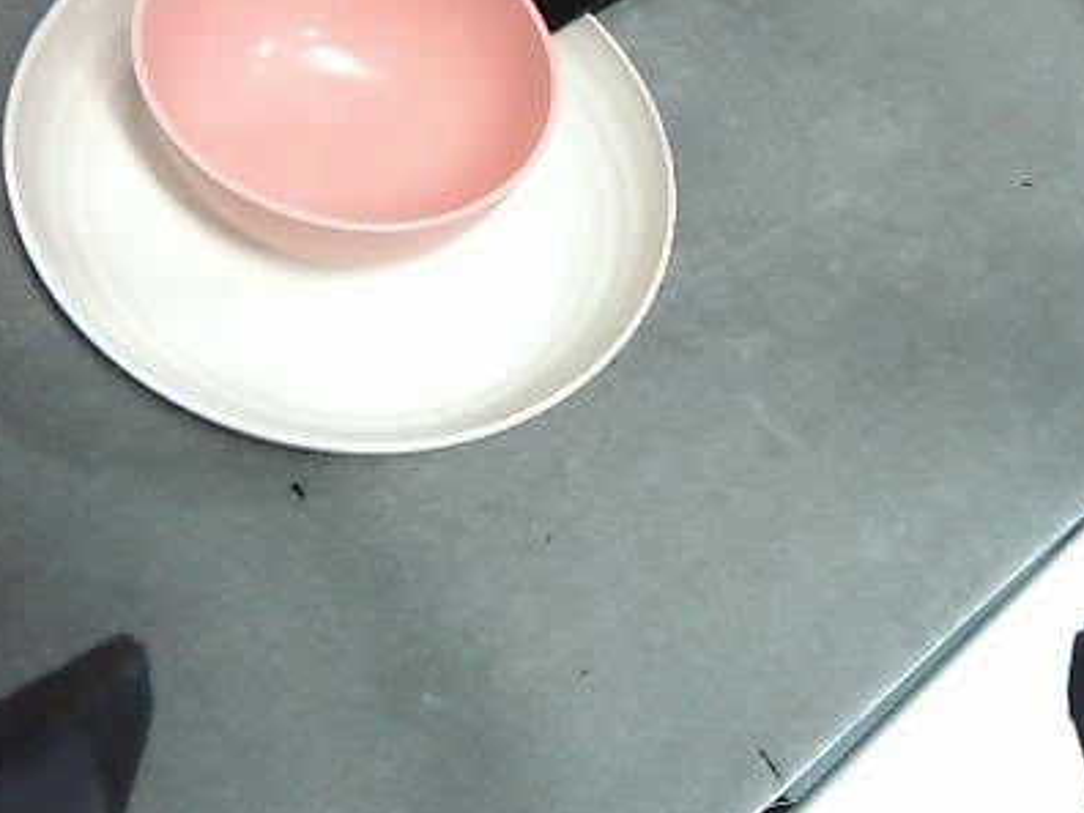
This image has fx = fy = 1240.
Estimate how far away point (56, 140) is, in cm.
37.9
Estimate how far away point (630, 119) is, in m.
0.453
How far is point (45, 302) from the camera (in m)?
0.371
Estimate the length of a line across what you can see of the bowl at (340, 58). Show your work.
Physical size ≈ 12.8 cm
Edge pixels: (135, 61), (551, 61)
Size in the image = 551 − 135 = 416 px
